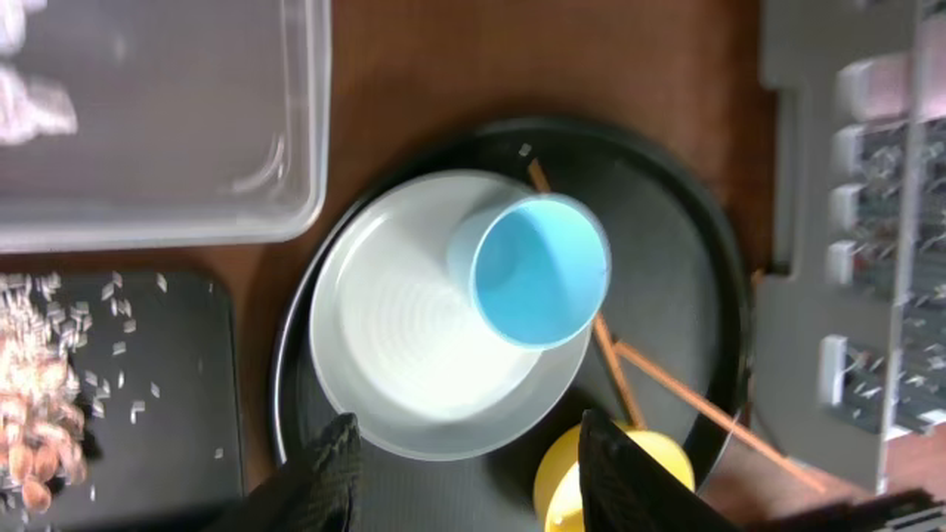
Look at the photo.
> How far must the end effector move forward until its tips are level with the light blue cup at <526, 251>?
Looks like 22.7 centimeters.
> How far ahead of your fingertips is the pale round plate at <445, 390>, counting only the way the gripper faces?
The pale round plate at <445, 390> is 19.1 centimeters ahead.
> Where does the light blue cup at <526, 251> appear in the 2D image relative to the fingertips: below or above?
In the 2D image, the light blue cup at <526, 251> is above the fingertips.
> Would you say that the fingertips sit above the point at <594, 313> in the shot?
No.
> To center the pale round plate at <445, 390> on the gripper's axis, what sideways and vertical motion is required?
To center the pale round plate at <445, 390> on the tool axis, the gripper moves 1.9 centimeters to the left and 15.2 centimeters down.
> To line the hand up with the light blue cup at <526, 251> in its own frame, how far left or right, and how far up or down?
The in-plane displacement from the gripper axis to the light blue cup at <526, 251> amounts to 3.6 centimeters to the right and 6.2 centimeters down.
